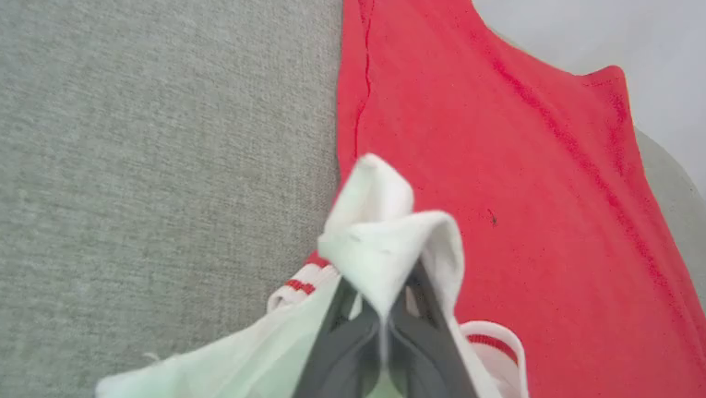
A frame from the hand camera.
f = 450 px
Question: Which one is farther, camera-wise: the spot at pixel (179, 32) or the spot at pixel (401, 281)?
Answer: The spot at pixel (179, 32)

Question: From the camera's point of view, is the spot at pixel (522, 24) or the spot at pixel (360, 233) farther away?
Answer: The spot at pixel (522, 24)

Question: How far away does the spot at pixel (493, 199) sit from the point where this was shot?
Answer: 23.3cm

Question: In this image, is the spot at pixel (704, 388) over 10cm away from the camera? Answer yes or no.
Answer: Yes

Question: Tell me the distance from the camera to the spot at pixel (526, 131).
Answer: 29.2cm

